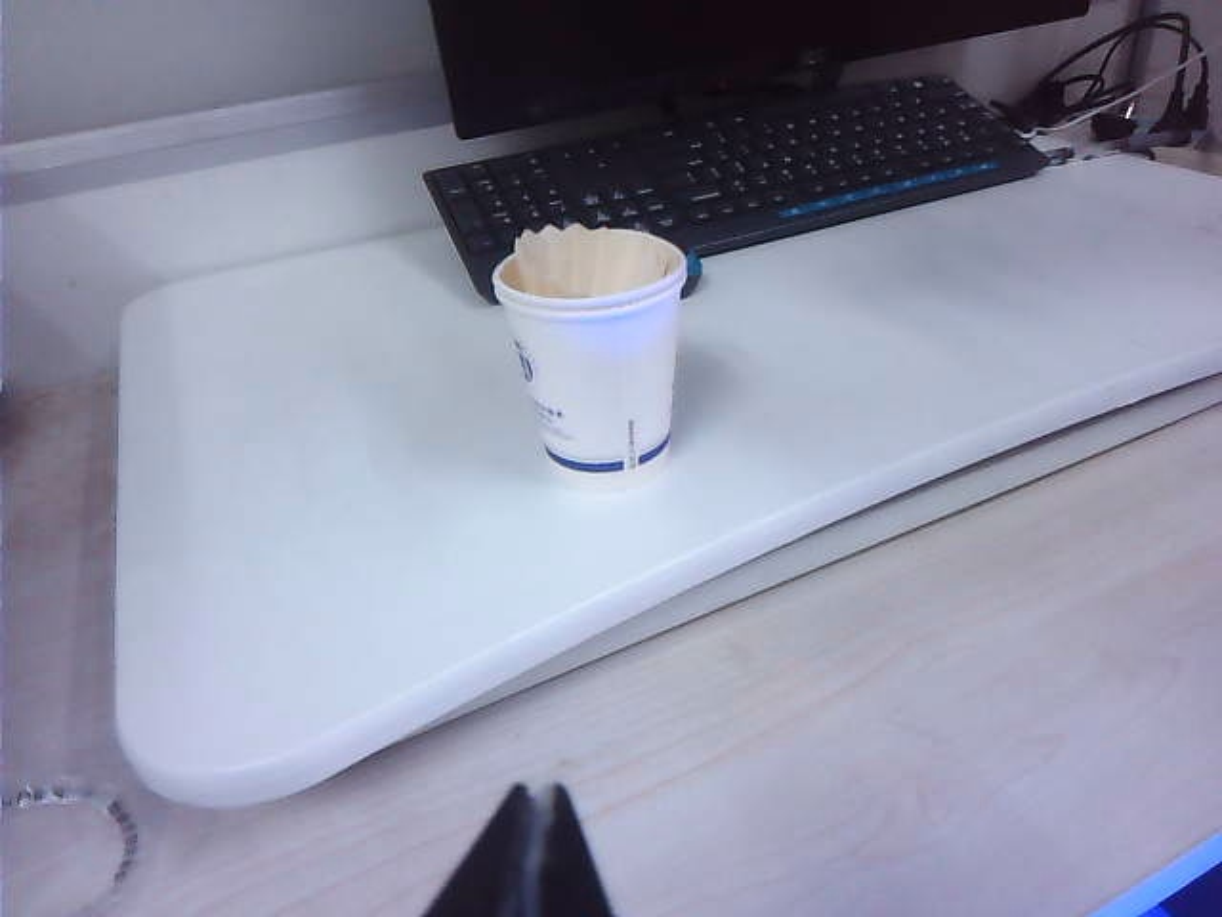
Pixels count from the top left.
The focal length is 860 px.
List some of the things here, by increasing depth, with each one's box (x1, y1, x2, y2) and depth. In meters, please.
- white paper cup: [493, 237, 685, 489]; 0.330 m
- black monitor: [430, 0, 1088, 138]; 0.566 m
- black keyboard: [424, 76, 1046, 302]; 0.608 m
- black power cable: [993, 11, 1209, 132]; 0.875 m

